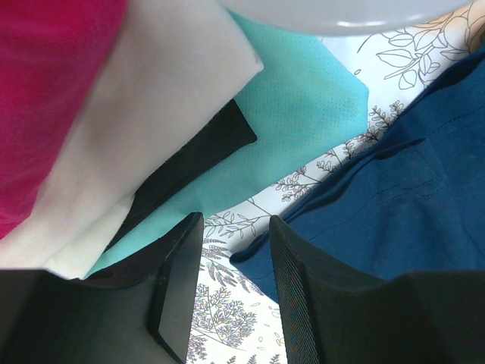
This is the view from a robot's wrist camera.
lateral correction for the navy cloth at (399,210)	right
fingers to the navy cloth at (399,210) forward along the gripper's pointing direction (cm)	1.3
